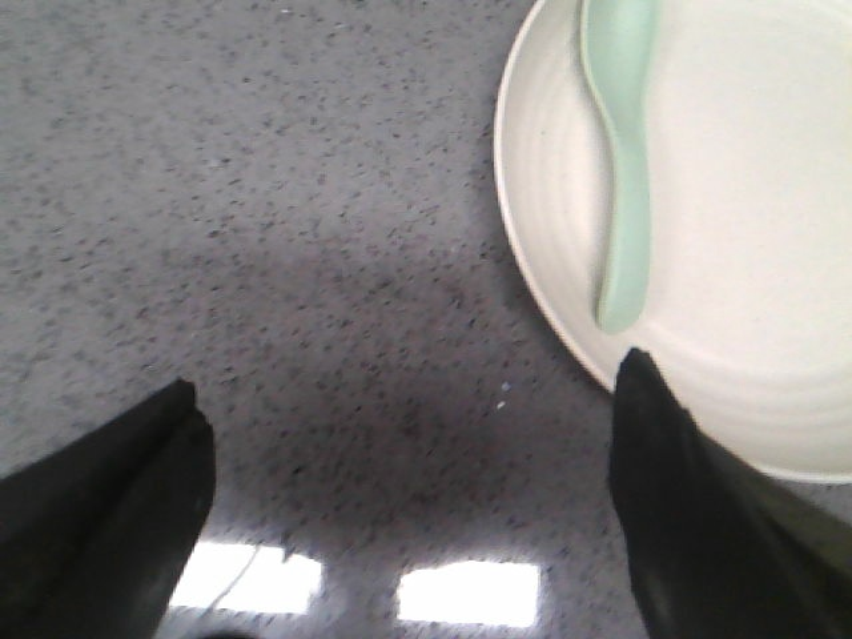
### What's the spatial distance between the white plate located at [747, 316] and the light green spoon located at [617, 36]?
Approximately 4.8 inches

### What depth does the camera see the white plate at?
Approximately 10.1 inches

